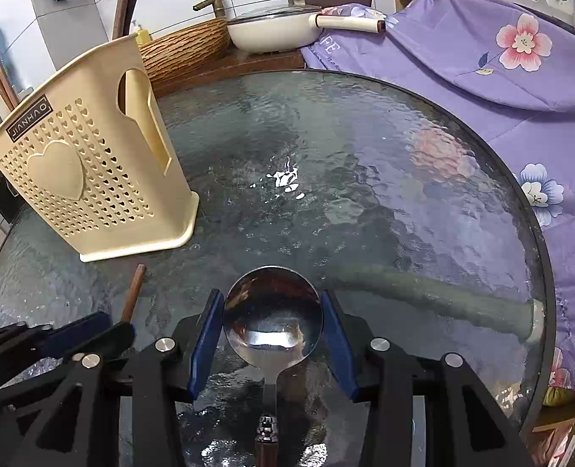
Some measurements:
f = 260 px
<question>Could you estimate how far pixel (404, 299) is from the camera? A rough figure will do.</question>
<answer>About 145 mm</answer>
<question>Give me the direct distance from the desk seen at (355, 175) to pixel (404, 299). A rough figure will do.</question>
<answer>About 120 mm</answer>
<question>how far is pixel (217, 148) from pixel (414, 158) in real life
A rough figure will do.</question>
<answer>About 217 mm</answer>
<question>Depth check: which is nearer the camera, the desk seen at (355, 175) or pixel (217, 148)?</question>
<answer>The desk seen at (355, 175)</answer>
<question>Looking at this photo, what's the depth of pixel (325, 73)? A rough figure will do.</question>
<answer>About 422 mm</answer>
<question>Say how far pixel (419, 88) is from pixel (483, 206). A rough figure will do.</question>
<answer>About 440 mm</answer>
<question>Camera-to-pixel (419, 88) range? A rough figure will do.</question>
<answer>About 470 mm</answer>
